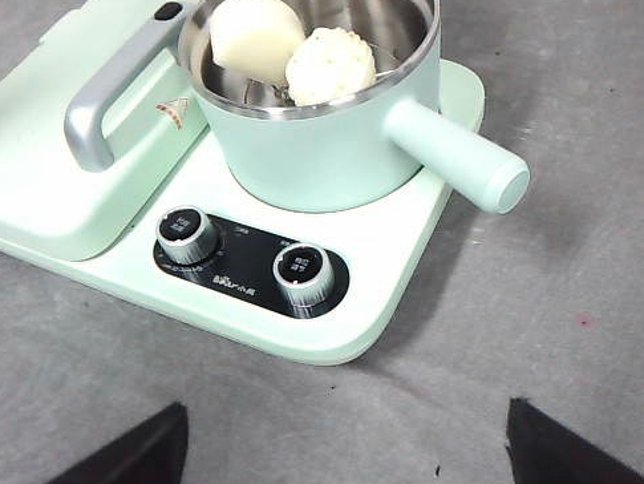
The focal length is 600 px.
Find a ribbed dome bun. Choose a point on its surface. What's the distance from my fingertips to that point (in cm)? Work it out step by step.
Where the fingertips would meet: pixel (351, 421), depth ≈ 12.3 cm
Ribbed dome bun: pixel (329, 64), depth ≈ 34.4 cm
Forward = object depth - fingertip depth = 34.4 - 12.3 = 22.1 cm
Right of the fingertips ≈ -1.1 cm
Down from the fingertips ≈ -15.2 cm
Distance = sqrt(forward^2 + right^2 + down^2) = sqrt(22.1^2 + (-1.1)^2 + (-15.2)^2) = 26.8 cm
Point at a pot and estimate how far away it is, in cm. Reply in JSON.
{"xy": [308, 148], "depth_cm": 33.5}
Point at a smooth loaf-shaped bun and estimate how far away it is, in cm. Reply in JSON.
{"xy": [255, 31], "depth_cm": 36.2}
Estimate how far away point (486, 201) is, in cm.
30.3
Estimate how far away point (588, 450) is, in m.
0.10
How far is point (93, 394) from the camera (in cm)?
39.8
